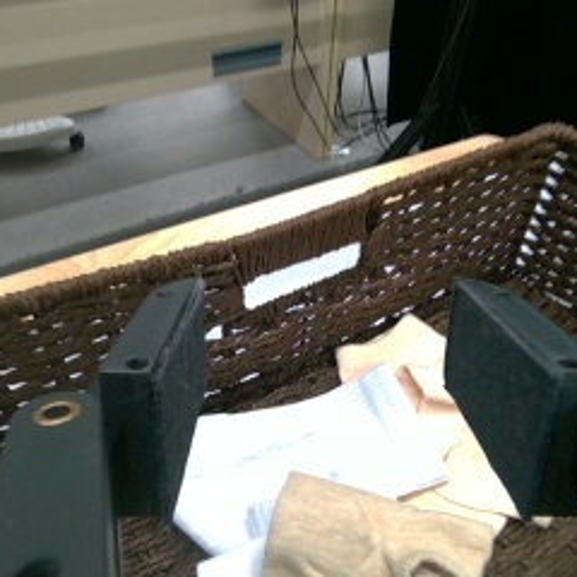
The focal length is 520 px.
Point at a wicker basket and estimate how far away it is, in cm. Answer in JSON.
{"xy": [542, 215], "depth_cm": 35.4}
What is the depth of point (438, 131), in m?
1.488
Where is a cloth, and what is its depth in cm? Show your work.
Location: (347, 534)
Opposite edges: (272, 525), (484, 525)
Apparent span = 484 − 272 = 212 px
Real span ≈ 8.2 cm
Depth = focal length × real span ÷ apparent span = 520 × 8.2 ÷ 212 = 20.1 cm
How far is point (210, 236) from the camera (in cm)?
44.7
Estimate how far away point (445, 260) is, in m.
0.344
